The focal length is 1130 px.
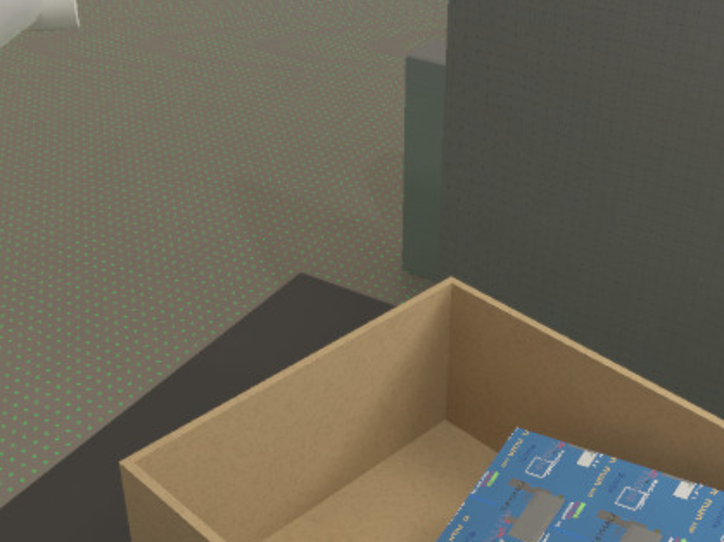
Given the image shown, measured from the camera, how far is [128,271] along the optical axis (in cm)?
220.4

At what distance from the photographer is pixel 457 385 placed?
2.568ft

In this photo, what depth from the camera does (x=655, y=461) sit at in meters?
0.670

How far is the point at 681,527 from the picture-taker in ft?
1.884

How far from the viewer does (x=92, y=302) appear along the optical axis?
211.4 cm

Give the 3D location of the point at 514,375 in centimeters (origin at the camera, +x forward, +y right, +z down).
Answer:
(73.4, 9.9, 6.8)

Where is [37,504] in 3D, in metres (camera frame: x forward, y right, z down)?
(0.742, -0.213, 0.153)

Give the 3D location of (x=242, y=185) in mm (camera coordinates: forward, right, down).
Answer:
(2500, -264, -189)

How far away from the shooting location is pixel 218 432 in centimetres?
63.9

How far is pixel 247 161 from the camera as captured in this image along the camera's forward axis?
2599mm

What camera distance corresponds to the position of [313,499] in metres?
0.731

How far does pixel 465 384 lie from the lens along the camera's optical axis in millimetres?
775
